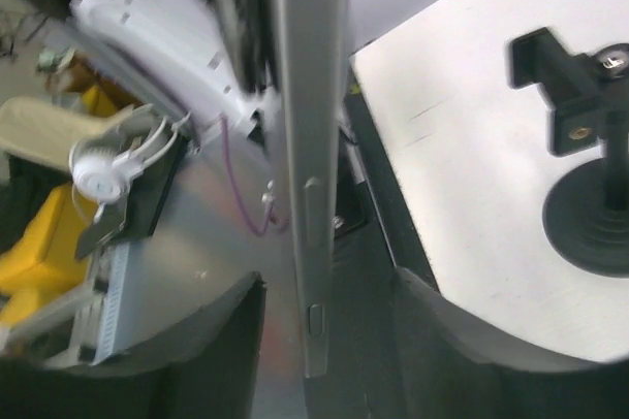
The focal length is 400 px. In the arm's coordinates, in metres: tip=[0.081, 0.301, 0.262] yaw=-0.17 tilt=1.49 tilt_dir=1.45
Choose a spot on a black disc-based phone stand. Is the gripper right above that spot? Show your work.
Black disc-based phone stand: pixel (602, 210)
Spot straight below the gripper: (483, 397)
Offset right in the image ≈ 0.127 m
Offset up in the image ≈ 0.128 m
Image right, in the arm's axes = (cos(yaw), sin(yaw)) = (cos(-0.17), sin(-0.17)) = (0.986, -0.169)
Image up, in the arm's axes = (-sin(yaw), cos(yaw)) = (0.169, 0.986)
Move = offset right · image right + offset up · image up = 0.127 · (0.986, -0.169) + 0.128 · (0.169, 0.986) = (0.147, 0.105) m
Goal = tip + move = (0.081, 0.301) + (0.147, 0.105) = (0.228, 0.406) m
Distance to move = √(0.147² + 0.105²) = 0.181 m
Lined up (within 0.02 m)? 0.181 ≥ 0.02, so no
